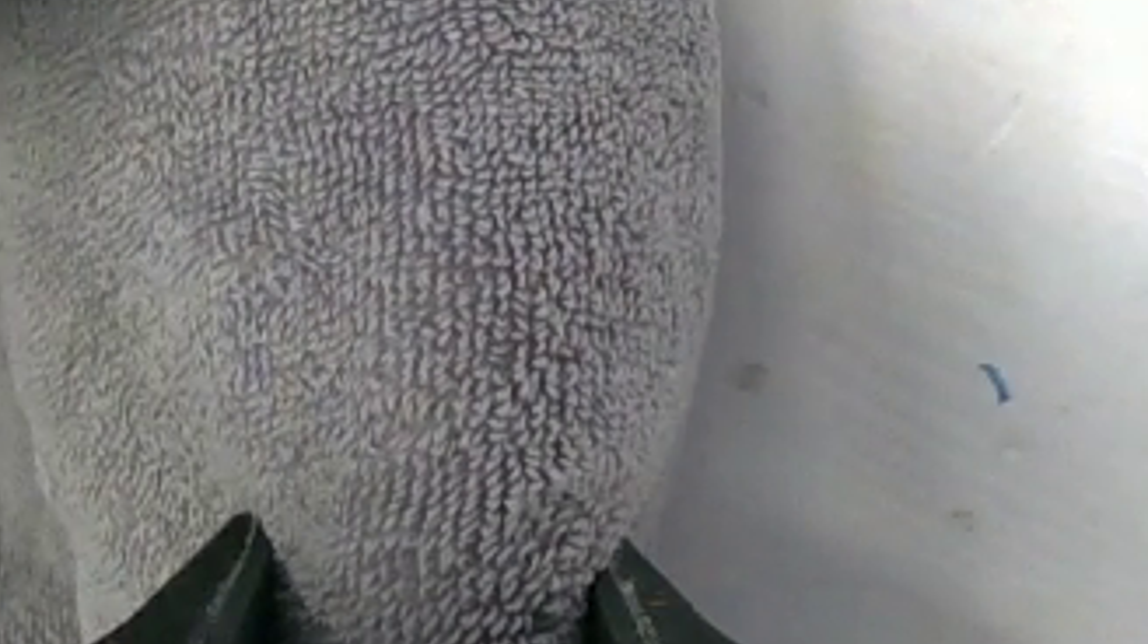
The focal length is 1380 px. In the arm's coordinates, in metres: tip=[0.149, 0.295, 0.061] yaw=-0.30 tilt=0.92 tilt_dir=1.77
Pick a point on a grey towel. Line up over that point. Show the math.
Grey towel: at (278, 187)
Spot straight below the gripper: (629, 481)
Offset right in the picture ≈ -0.007 m
Offset up in the picture ≈ 0.039 m
Picture right, in the arm's axes = (cos(yaw), sin(yaw)) = (cos(-0.30), sin(-0.30)) = (0.955, -0.296)
Picture up, in the arm's axes = (-sin(yaw), cos(yaw)) = (0.296, 0.955)
Move = offset right * picture right + offset up * picture up = -0.007 * (0.955, -0.296) + 0.039 * (0.296, 0.955) = (0.005, 0.039) m
Goal = tip + move = (0.149, 0.295) + (0.005, 0.039) = (0.154, 0.334) m
Length of the move = sqrt(0.005^2 + 0.039^2) = 0.039 m
Lined up before the move (within 0.02 m)? 0.039 >= 0.02, so no
